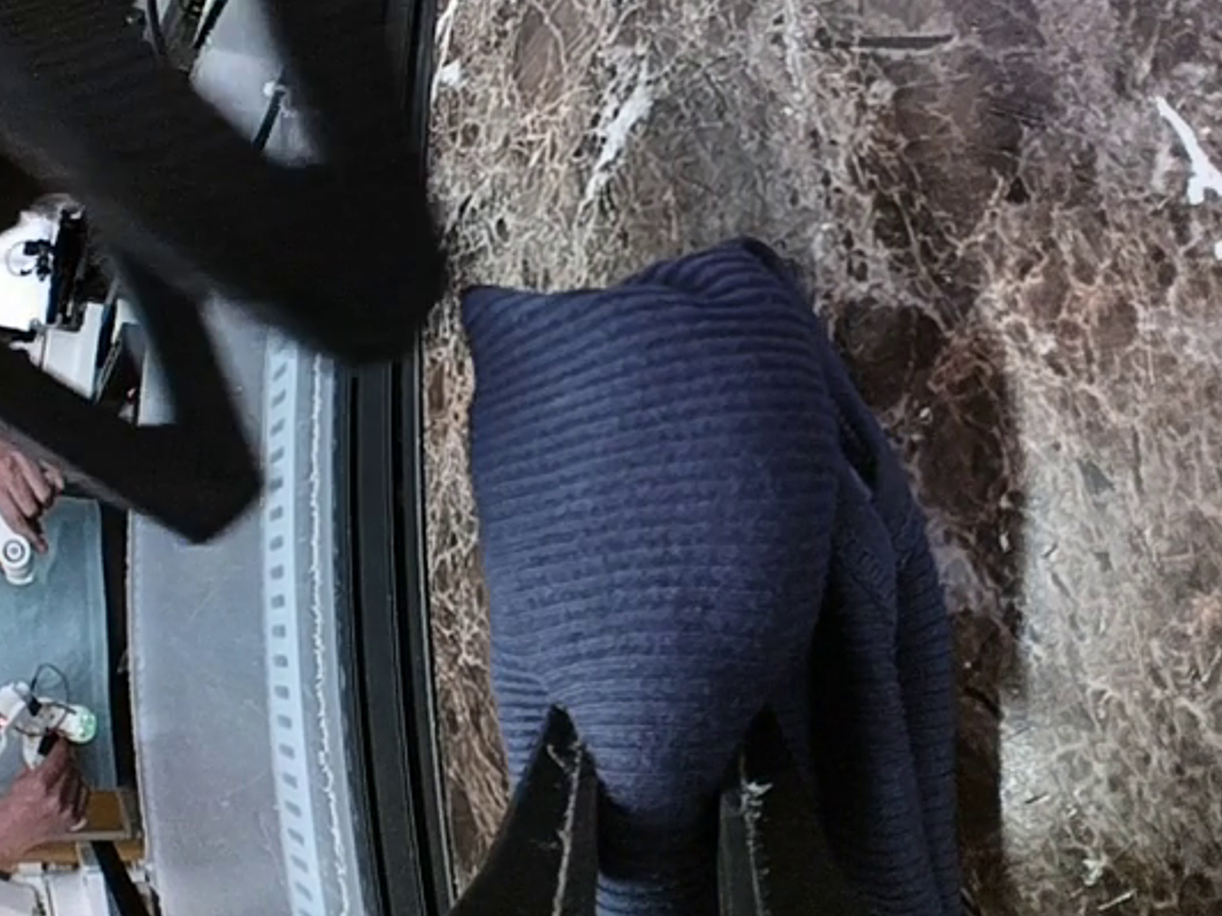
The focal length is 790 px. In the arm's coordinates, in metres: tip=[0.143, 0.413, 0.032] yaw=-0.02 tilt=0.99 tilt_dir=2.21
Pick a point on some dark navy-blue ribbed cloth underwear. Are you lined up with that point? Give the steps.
Dark navy-blue ribbed cloth underwear: pixel (675, 507)
Spot straight below the gripper: (765, 739)
Error right in the image ~ 0.019 m, ignoring height (the point only appears left of the landing spot because of the viewpoint)
Error up in the image ~ 0.032 m
Image right, in the arm's axes = (cos(yaw), sin(yaw)) = (cos(-0.02), sin(-0.02)) = (1.000, -0.020)
Image up, in the arm's axes = (-sin(yaw), cos(yaw)) = (0.020, 1.000)
Move = error right * image right + error up * image up = 0.019 * (1.000, -0.020) + 0.032 * (0.020, 1.000) = (0.020, 0.032) m
New position = tip + move = (0.143, 0.413) + (0.020, 0.032) = (0.163, 0.445) m
Distance to move = sqrt(0.020**2 + 0.032**2) = 0.038 m
Lined up (within 0.02 m)? 0.038 >= 0.02, so no
